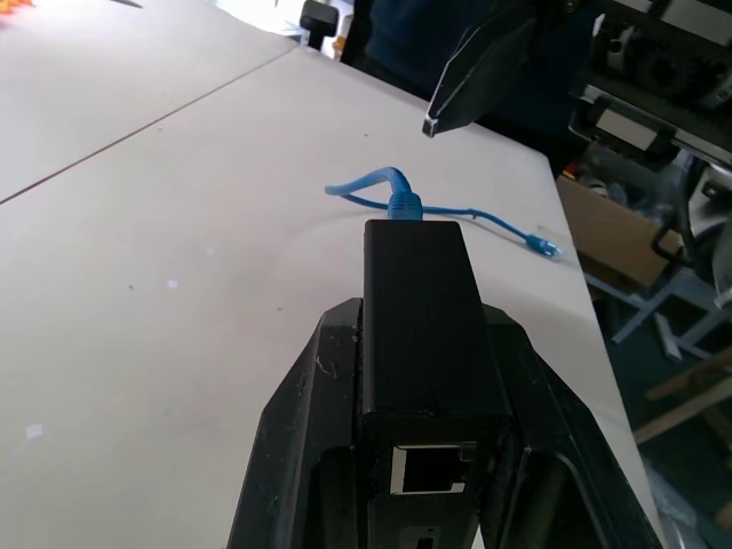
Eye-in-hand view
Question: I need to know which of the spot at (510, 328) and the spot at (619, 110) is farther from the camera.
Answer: The spot at (619, 110) is more distant.

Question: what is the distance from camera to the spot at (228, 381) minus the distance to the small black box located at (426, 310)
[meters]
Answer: About 0.139 m further away.

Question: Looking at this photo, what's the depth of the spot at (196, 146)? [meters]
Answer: The depth is 0.353 m.

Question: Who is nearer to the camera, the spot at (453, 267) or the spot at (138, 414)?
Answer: Should be the spot at (453, 267).

